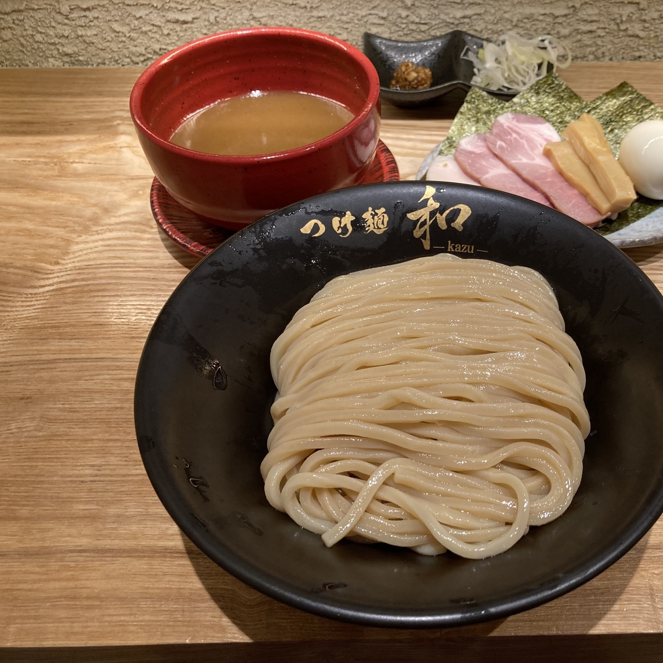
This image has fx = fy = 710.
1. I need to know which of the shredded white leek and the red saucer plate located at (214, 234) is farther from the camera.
shredded white leek
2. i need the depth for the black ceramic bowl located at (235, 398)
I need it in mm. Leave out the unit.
305
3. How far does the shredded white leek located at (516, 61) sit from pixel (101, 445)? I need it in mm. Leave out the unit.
380
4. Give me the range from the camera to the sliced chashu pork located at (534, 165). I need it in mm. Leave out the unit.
437
